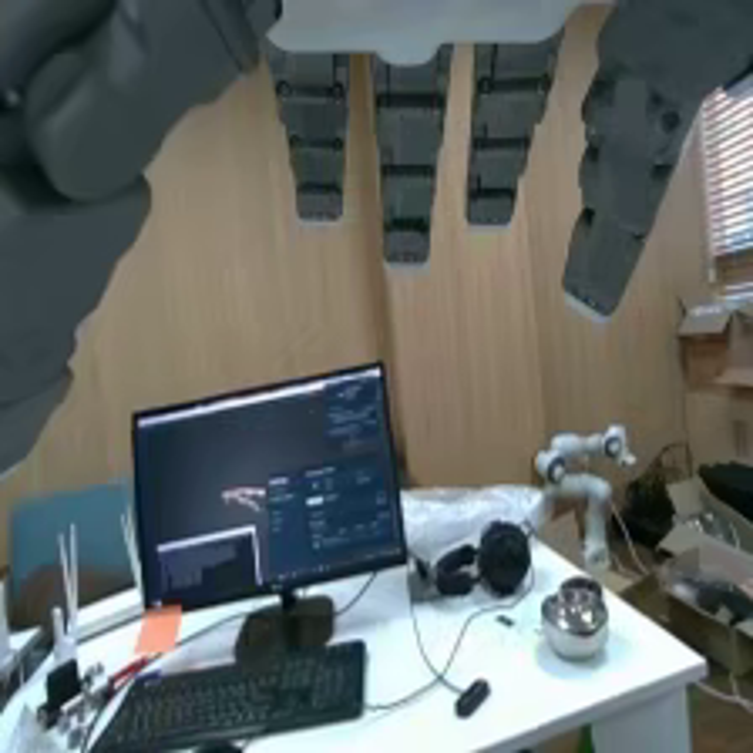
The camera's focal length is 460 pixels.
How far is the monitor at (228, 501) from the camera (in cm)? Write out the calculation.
Actual size ≈ 54.3 cm
Edges: (137, 513), (398, 481)
Size in pixels = √((398 − 137)² + (513 − 481)²) = 263 px
Distance from the camera = focal length × actual size / size in pixels = 460 × 54.3 / 263 = 95.0 cm
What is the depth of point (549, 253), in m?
3.018
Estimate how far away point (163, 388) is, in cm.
256.1
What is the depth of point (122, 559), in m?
2.090
